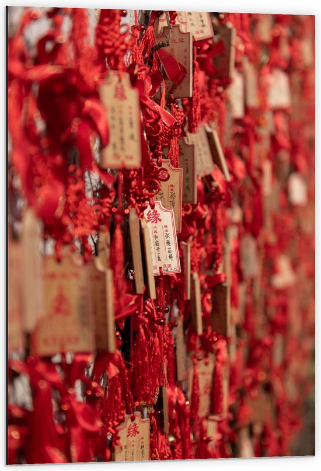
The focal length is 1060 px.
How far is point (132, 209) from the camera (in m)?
1.144
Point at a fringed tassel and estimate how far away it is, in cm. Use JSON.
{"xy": [195, 98], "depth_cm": 125.0}
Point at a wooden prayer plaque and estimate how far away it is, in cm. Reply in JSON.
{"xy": [65, 309], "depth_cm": 108.3}
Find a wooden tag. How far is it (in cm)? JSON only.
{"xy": [31, 269], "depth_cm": 108.4}
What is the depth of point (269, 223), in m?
1.609
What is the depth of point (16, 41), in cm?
109.9
